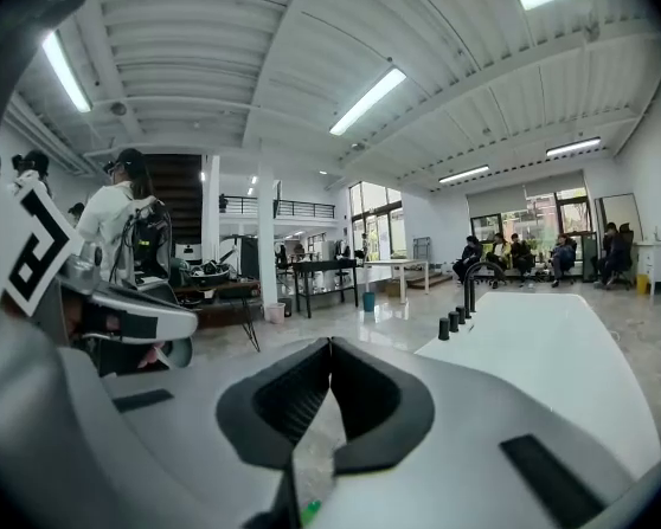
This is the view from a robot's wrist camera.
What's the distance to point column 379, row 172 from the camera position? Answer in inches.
It's 154.7 in away.
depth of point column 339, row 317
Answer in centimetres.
Looks like 270.0 cm.
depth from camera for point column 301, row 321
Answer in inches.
I'd say 102.5 in.
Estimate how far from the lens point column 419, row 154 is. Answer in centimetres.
Approximately 305.8 cm.
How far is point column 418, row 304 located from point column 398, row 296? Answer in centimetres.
My estimate is 64.8 cm.
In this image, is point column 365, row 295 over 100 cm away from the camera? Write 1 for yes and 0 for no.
1
